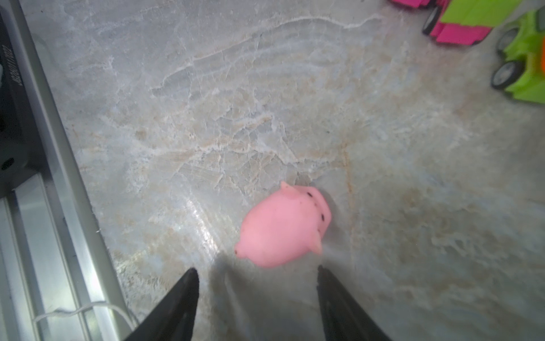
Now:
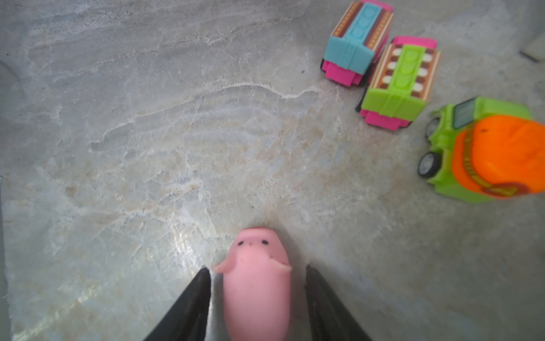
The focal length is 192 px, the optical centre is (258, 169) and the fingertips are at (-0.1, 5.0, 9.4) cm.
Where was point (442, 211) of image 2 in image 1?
[517, 118]
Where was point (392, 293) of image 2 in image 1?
[474, 193]
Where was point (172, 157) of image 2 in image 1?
[238, 94]
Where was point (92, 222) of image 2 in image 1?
[169, 160]
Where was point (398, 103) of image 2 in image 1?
[487, 5]
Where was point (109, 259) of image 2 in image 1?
[193, 190]
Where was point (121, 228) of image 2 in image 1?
[200, 162]
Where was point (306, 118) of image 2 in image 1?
[371, 45]
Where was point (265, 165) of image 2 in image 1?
[335, 93]
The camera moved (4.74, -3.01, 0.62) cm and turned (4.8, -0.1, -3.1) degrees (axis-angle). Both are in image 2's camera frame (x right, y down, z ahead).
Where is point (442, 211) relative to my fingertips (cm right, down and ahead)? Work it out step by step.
Same point in image 1: (517, 118)
Lens distortion: small
Without the rotation = (517, 118) rotated by (-4.8, 0.1, 3.1) degrees = (516, 149)
Shift in x = 516 - 442 = 74 px
Pixels from centre = 516 - 258 = 258 px
Depth = (focal length · move right - pixels from centre · move ahead) / shift = (192 · 4.74 - 258 · 0.62) / 74 = (910.08 - 159.96) / 74 = 750.12 / 74 = 10.1 cm
Right of the camera ≈ 9.8 cm
Down from the camera ≈ 2.1 cm
Offset = (right, down, depth) - fingertips = (9.8, 2.1, 10.1) - (-0.1, 5.0, 9.4) = (9.9, -2.9, 0.7) cm
Between the fingers? no
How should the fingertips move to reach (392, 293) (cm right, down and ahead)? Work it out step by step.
Same point in image 1: (474, 193)
Lens distortion: small
Without the rotation = (474, 193) rotated by (-4.8, 0.1, 3.1) degrees = (476, 222)
Shift in x = 476 - 392 = 84 px
Pixels from centre = 476 - 258 = 218 px
Depth = (focal length · move right - pixels from centre · move ahead) / shift = (192 · 4.74 - 218 · 0.62) / 84 = (910.08 - 135.16) / 84 = 774.92 / 84 = 9.2 cm
Right of the camera ≈ 6.6 cm
Down from the camera ≈ 5.6 cm
Offset = (right, down, depth) - fingertips = (6.6, 5.6, 9.2) - (-0.1, 5.0, 9.4) = (6.7, 0.6, -0.2) cm
Between the fingers? no
